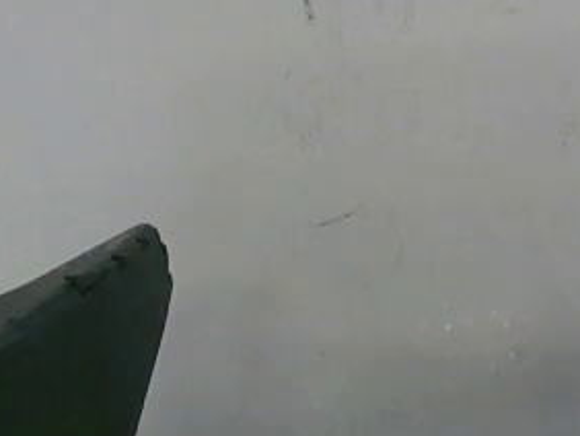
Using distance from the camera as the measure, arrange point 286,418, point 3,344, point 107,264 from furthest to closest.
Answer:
point 286,418 > point 107,264 > point 3,344

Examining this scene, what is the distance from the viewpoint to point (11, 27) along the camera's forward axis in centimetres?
25.0

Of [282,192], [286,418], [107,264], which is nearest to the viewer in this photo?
[107,264]

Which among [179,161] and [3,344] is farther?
[179,161]

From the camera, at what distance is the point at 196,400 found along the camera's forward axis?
19.8cm

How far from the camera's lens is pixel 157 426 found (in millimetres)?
198

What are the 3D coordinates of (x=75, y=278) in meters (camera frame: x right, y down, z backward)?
(-0.030, 0.008, -0.120)

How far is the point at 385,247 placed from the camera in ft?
0.67

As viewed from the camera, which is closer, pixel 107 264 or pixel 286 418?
pixel 107 264

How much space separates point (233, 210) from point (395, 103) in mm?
52

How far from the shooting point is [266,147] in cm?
22.0

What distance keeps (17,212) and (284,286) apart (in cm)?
7.6

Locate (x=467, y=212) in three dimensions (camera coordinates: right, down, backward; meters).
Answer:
(0.046, -0.001, -0.202)

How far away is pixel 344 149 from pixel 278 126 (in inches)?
0.78

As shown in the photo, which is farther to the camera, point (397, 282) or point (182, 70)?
point (182, 70)

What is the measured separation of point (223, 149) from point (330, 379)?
0.07 meters

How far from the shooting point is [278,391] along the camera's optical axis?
19.6 cm

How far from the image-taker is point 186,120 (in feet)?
0.75

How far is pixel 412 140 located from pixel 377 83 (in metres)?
0.02

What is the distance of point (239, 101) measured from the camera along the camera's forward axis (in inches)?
8.91

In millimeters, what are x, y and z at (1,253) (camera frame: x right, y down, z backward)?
(-74, 9, -222)

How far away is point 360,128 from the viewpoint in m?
0.22

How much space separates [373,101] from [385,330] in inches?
2.49
